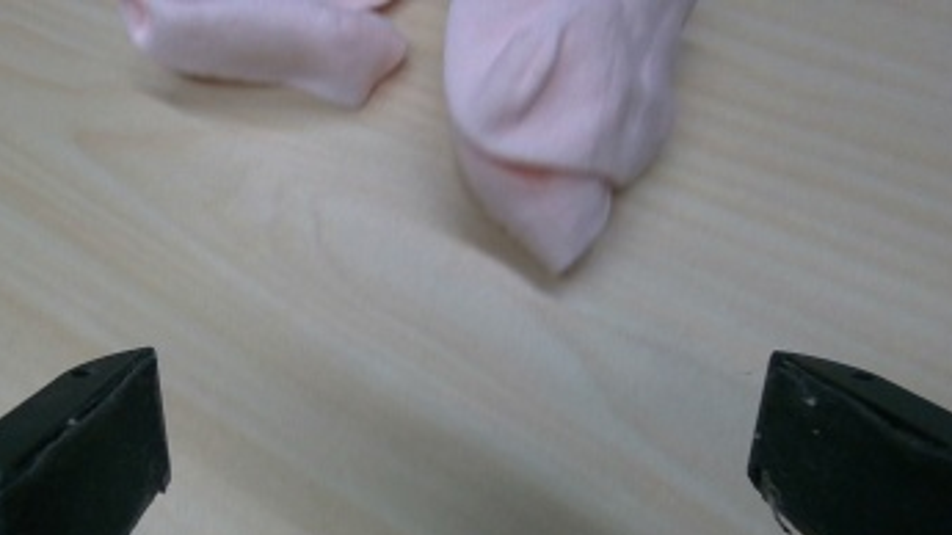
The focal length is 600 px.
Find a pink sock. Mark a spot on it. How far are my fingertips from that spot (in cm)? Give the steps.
Where the fingertips would meet: pixel (449, 365), depth ≈ 11.2 cm
Pink sock: pixel (558, 64), depth ≈ 14.2 cm
Ahead = object depth - fingertip depth = 14.2 - 11.2 = 3.0 cm
Right of the fingertips ≈ 2.9 cm
Down from the fingertips ≈ -7.0 cm
Distance = √(ahead² + right² + down²) = √(3.0² + 2.9² + (-7.0)²) = 8.1 cm
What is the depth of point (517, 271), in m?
0.164
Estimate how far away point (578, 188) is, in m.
0.148
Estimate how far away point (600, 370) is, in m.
0.153
